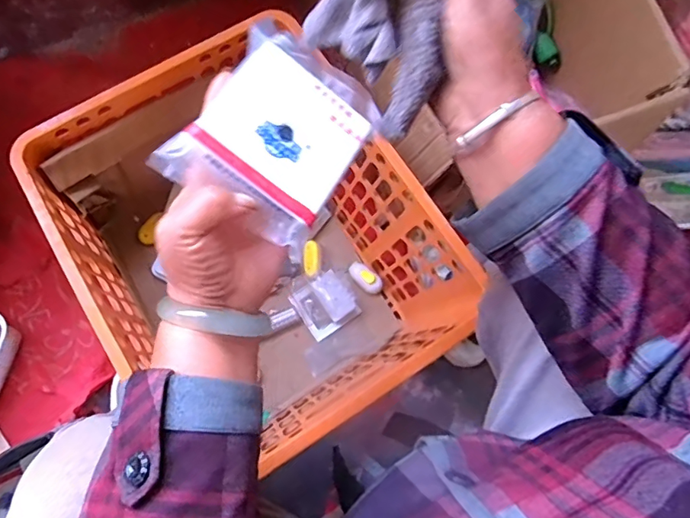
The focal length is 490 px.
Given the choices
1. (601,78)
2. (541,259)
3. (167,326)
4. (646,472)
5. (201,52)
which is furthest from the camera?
(601,78)

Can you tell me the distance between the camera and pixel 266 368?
2.563 ft

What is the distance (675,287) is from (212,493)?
29.3cm

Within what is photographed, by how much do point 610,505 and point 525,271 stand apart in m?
0.14

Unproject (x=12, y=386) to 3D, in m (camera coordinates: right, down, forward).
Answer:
(-0.535, 0.206, 0.717)

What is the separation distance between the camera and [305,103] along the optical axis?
309 mm

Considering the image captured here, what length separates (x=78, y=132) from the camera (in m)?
0.55

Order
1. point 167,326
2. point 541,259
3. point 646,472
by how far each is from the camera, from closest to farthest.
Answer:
point 646,472 < point 167,326 < point 541,259

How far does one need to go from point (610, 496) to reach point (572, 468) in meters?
0.03

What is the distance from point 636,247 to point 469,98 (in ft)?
0.43

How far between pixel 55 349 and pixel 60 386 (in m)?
0.06

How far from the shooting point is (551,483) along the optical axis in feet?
0.94

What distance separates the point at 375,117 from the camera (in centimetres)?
34.5

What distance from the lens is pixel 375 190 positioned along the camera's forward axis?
68.1 centimetres

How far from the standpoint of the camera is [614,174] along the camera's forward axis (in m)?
0.33

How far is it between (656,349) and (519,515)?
13.7 cm

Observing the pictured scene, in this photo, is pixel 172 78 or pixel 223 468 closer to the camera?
pixel 223 468

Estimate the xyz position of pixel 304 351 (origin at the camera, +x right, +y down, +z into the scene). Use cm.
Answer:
(-7.2, 14.6, 79.4)

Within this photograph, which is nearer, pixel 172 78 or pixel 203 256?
pixel 203 256

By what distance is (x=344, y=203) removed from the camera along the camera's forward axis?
78.8cm

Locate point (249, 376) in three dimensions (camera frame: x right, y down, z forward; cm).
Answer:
(-6.3, 7.5, 31.3)

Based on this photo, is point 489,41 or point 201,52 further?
point 201,52

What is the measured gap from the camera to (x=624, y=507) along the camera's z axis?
0.829 ft
